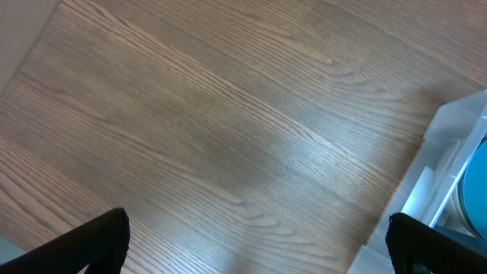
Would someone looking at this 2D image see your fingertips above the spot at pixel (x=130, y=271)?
Yes
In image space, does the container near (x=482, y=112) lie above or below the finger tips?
Above
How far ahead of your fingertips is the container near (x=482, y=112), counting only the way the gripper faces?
22.2 centimeters
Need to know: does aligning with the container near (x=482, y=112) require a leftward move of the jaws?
No
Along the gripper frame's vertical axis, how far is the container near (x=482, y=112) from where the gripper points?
Down: 4.9 centimeters
